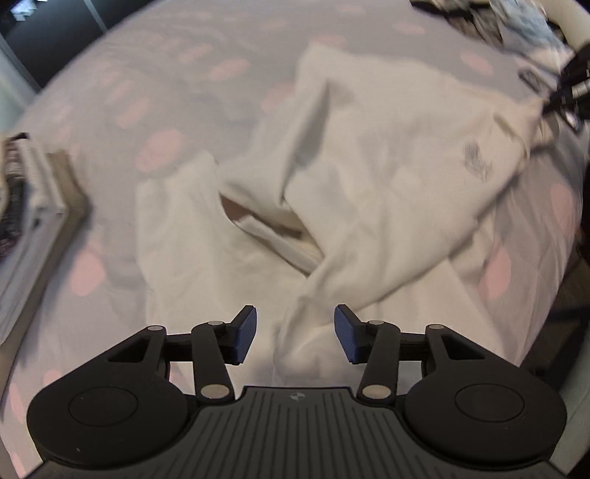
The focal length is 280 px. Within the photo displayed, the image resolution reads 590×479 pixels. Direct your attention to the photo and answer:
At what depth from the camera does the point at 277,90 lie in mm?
328

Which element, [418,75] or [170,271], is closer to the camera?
[170,271]

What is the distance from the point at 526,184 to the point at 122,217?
1.583ft

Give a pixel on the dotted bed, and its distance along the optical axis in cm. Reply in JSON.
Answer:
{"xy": [166, 85], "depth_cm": 38.5}

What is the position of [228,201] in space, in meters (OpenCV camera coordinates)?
(-0.053, -0.036, 0.203)

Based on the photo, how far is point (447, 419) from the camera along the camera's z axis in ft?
0.151

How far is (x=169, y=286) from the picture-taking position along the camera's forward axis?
0.239 metres

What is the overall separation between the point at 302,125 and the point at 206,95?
0.240m

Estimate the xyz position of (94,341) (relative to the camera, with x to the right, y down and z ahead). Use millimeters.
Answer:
(-223, 101, 229)

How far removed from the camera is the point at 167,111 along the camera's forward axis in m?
0.348

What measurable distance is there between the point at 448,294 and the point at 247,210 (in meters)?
0.153

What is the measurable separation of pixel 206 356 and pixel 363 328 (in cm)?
6.2

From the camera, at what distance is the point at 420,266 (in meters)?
0.170

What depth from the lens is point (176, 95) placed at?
0.363 m

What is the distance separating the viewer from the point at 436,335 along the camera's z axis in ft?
0.287

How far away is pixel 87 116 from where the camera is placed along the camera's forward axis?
413 mm

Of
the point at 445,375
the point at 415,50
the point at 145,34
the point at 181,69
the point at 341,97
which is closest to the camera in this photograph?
the point at 445,375

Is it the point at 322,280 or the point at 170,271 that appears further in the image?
the point at 170,271

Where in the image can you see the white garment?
[387,184]
